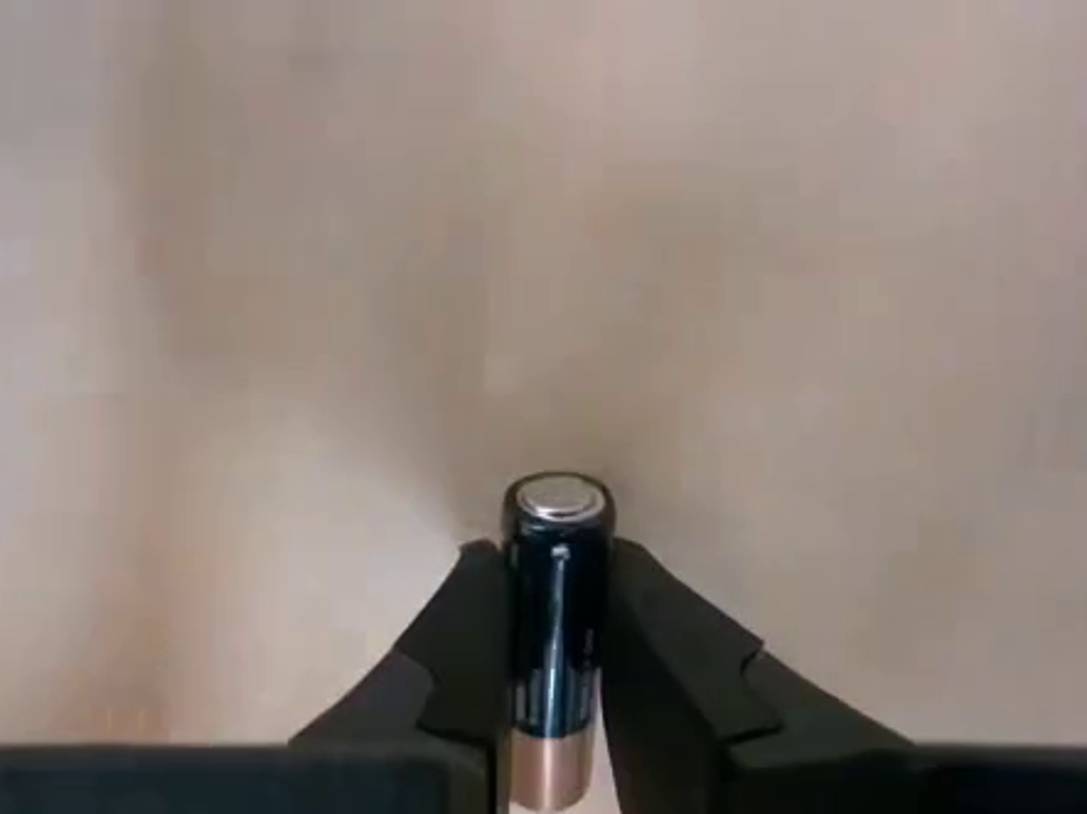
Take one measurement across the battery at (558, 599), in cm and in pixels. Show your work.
True span ≈ 4.5 cm
Edges: (558, 473), (558, 810)
Apparent span = 810 − 473 = 337 px
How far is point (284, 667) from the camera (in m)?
0.129
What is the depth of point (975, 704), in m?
0.136
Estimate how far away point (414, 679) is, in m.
0.068
